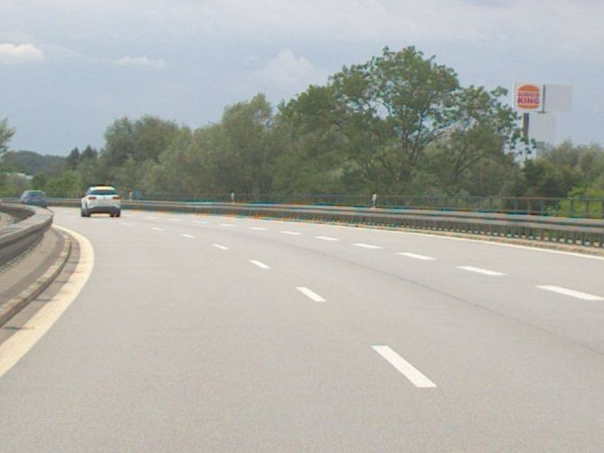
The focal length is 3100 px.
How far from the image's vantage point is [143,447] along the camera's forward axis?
58.2 ft

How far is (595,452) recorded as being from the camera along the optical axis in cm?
1714

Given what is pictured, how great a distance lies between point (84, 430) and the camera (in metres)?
18.7

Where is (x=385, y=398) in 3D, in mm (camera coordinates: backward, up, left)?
(-21531, -1183, -580)

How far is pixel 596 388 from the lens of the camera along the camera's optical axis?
22.6 meters

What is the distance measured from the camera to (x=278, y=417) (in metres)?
19.6

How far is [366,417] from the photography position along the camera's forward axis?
1965cm

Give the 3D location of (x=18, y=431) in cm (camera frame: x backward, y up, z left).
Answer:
(-1871, -123, 171)

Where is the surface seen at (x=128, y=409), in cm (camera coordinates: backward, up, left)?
(-2054, -121, 115)

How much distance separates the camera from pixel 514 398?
21523mm

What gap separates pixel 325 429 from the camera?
1875 cm

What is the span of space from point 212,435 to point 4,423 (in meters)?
1.65

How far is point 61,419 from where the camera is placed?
19.6 m
